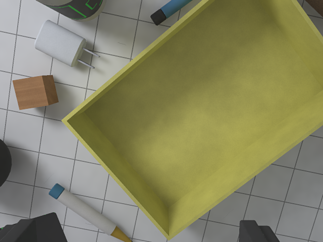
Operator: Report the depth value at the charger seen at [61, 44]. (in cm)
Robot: It's roughly 29.6 cm from the lens.
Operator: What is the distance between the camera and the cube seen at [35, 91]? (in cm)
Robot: It's about 29.1 cm away.
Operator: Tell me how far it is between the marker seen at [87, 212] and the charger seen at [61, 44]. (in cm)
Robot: Best guess: 17.8 cm.
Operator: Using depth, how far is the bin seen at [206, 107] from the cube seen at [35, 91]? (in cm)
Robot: Just about 17.1 cm.
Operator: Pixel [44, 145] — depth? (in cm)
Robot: The depth is 33.0 cm.
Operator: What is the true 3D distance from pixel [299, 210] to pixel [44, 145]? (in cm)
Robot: It comes to 29.3 cm.
